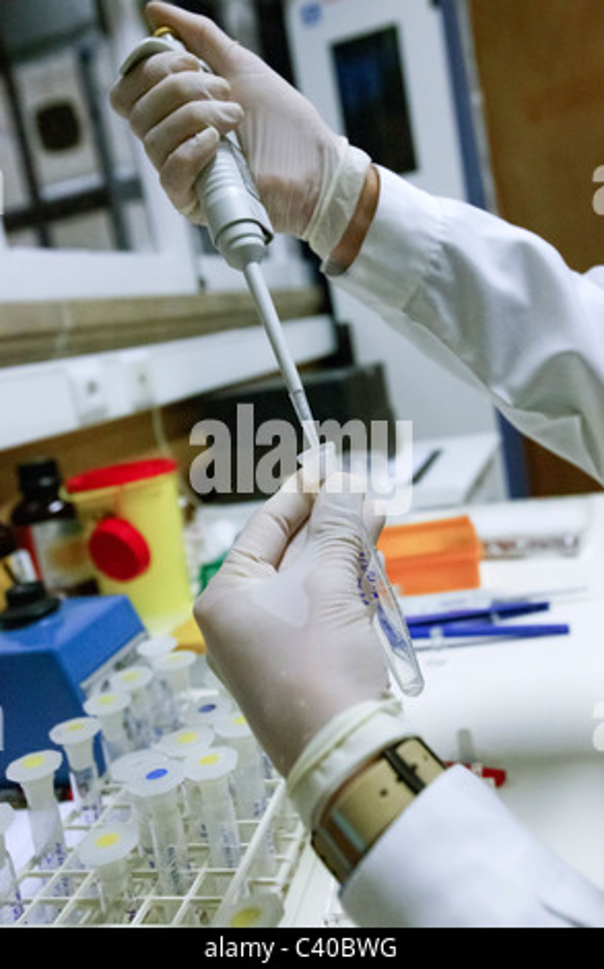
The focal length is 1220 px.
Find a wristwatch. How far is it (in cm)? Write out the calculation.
Location: (372, 803)
Edges: (322, 860), (425, 745)
Apparent size = sqrt((425 - 322)**2 + (860 - 745)**2) = 154 px
Actual size ~ 6.2 cm
Depth = focal length * actual size / apparent size = 1220 * 6.2 / 154 = 49.1 cm
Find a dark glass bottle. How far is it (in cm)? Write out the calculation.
Location: (50, 530)
Edges: (27, 462), (73, 594)
Apparent size = sqrt((73 - 27)**2 + (594 - 462)**2) = 140 px
Actual size ~ 10.1 cm
Depth = focal length * actual size / apparent size = 1220 * 10.1 / 140 = 88.0 cm
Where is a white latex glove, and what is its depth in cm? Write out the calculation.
Location: (295, 619)
Edges: (287, 774), (297, 479)
Apparent size = sqrt((297 - 287)**2 + (774 - 479)**2) = 295 px
Actual size ~ 13.0 cm
Depth = focal length * actual size / apparent size = 1220 * 13.0 / 295 = 53.8 cm
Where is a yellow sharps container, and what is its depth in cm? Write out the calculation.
Location: (137, 537)
Edges: (112, 466), (170, 629)
Apparent size = sqrt((170 - 112)**2 + (629 - 466)**2) = 173 px
Actual size ~ 12.7 cm
Depth = focal length * actual size / apparent size = 1220 * 12.7 / 173 = 89.6 cm
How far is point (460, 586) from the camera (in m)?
0.918
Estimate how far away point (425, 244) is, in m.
0.761
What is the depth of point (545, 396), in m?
0.769
